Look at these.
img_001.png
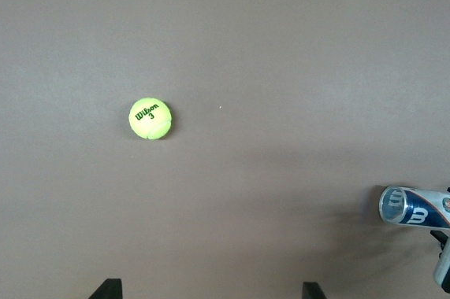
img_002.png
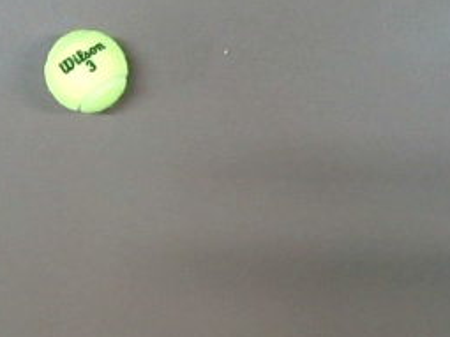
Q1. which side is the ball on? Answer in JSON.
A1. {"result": "left"}

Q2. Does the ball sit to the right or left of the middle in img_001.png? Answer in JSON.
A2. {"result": "left"}

